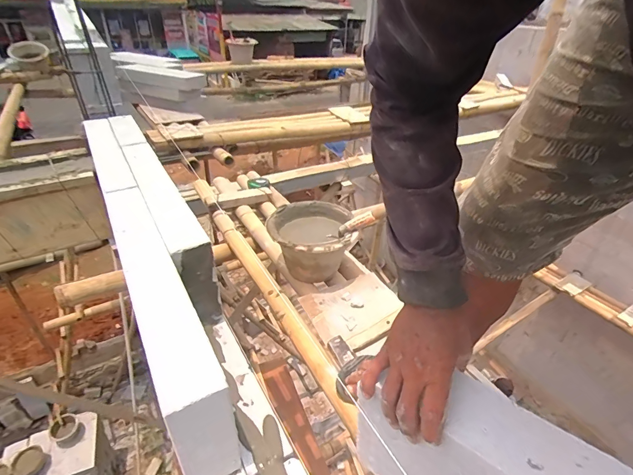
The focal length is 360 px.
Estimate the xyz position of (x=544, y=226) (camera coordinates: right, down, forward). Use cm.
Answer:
(28.2, -1.3, 44.6)

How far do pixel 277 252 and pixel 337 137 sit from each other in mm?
1332

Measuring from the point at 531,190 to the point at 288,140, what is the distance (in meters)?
1.748

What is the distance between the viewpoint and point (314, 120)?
83.85 inches

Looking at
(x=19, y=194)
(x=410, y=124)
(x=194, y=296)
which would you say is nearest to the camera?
(x=410, y=124)

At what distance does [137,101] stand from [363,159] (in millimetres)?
1535

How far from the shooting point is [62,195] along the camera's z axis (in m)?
1.296

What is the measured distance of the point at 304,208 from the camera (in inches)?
42.79

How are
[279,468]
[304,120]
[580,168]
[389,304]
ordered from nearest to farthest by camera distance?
[580,168], [279,468], [389,304], [304,120]

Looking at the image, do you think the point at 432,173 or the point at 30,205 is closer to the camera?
the point at 432,173

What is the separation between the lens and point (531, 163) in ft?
1.375

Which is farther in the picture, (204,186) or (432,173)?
(204,186)

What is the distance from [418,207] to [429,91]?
0.107 metres

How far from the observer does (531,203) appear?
43.3 cm

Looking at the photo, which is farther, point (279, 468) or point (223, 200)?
point (223, 200)

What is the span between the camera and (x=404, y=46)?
0.923ft

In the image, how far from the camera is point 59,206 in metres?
1.308

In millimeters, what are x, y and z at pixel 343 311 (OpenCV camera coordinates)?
(69, 193, 935)

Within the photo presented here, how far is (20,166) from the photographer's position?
4.262 feet

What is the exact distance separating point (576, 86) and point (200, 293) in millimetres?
643

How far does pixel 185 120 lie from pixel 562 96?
86.25 inches

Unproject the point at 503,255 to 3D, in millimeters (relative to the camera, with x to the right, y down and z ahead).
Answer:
(248, 24, 476)

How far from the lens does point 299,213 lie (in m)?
1.086
